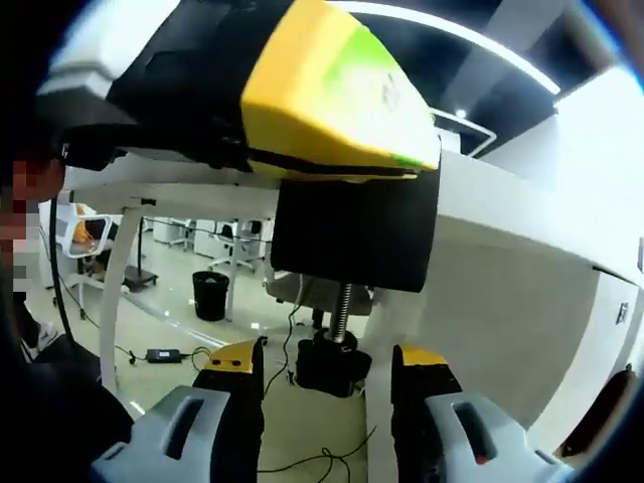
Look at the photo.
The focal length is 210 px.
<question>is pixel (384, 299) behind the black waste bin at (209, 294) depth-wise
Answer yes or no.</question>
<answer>no</answer>
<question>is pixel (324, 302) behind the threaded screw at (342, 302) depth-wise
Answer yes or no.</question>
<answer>yes</answer>
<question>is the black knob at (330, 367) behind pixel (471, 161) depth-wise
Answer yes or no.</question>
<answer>yes</answer>
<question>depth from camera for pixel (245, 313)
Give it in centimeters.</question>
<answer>approximately 143.7 centimeters</answer>
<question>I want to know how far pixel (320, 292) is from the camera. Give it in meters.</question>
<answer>approximately 0.968 meters</answer>
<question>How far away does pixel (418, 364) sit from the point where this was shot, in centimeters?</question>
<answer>approximately 7.5 centimeters</answer>
